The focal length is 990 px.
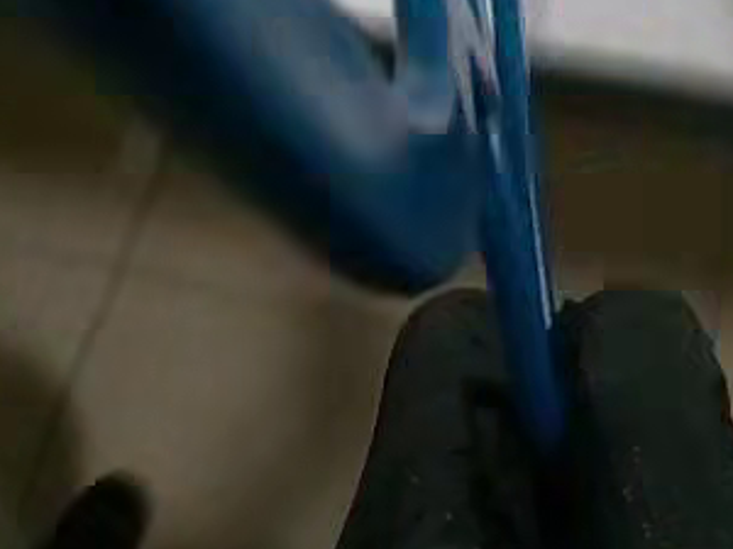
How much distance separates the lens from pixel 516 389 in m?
0.074

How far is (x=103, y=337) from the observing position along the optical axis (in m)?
0.874

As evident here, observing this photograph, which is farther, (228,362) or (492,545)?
(228,362)

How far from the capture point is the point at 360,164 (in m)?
0.064

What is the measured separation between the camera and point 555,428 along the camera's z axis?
73mm

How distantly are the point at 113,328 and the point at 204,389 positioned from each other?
0.099 m

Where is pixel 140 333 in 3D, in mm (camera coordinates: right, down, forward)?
(-191, 51, 872)

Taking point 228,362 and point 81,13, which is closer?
point 81,13

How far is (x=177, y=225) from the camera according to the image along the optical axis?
909 millimetres

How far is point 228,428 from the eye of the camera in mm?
834

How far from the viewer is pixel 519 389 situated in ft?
0.242

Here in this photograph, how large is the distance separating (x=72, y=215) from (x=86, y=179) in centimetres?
3.8

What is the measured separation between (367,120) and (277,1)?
0.010 meters

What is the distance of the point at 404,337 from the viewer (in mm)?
84

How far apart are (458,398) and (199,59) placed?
31 millimetres

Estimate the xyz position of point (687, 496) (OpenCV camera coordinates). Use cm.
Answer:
(2.1, 1.4, 6.1)

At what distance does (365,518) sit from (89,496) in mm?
806

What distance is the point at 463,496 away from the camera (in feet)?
0.209

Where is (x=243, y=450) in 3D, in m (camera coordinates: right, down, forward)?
(-0.100, 0.145, 0.827)

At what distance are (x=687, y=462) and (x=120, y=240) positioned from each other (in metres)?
0.868
